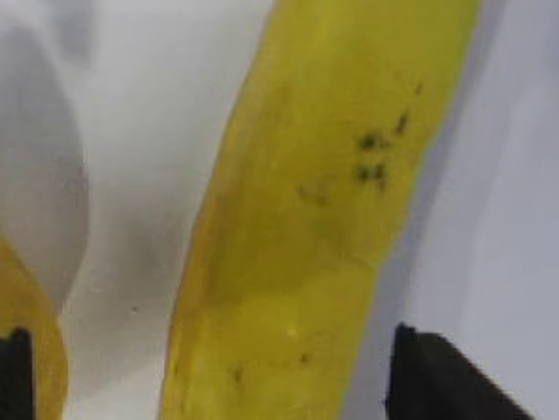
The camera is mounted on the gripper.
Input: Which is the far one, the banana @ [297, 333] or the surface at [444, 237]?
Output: The surface at [444, 237] is farther.
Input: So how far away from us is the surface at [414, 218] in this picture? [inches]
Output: 8 inches from the camera.
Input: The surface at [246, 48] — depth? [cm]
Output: About 18 centimeters.
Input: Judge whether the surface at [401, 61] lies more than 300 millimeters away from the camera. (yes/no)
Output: no
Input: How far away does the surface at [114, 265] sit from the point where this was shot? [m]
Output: The surface at [114, 265] sits about 0.19 meters away.
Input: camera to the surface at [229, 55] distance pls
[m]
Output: It's 0.18 meters away.
